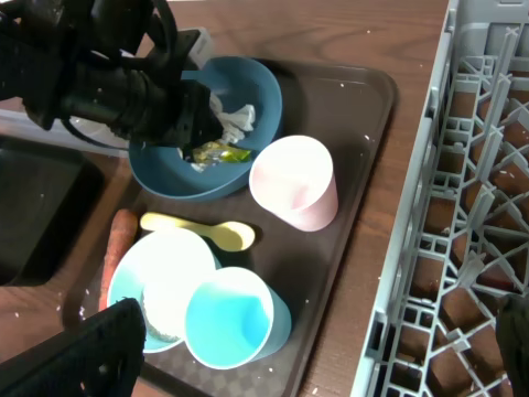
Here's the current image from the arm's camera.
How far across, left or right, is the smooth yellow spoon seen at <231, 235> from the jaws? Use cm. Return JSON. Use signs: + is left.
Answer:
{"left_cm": 9.0}
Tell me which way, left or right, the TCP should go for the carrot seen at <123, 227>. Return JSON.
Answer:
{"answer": "left"}
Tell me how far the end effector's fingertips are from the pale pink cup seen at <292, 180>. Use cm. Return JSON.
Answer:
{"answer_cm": 27.3}
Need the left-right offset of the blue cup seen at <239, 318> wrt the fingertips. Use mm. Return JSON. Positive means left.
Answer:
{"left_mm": 73}
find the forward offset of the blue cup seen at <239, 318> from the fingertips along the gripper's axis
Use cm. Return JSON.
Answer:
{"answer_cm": 19.6}
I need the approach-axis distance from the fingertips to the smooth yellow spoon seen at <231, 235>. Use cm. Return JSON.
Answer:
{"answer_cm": 26.7}
